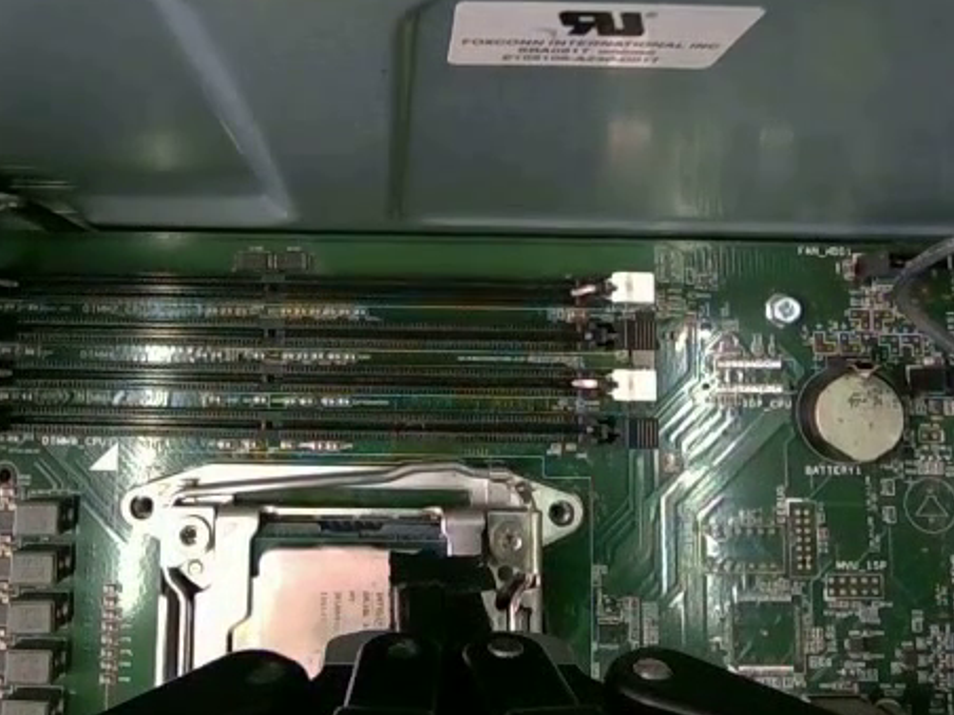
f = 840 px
Which side of the image would the cpu move toward on its way to the coin battery, the left or the right? Return JSON.
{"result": "right"}
To place the coin battery at the cpu, would a person move it down or up in the picture? Return JSON.
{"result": "down"}
Does the width of the coin battery fall short of 0.9 cm? Return JSON.
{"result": false}
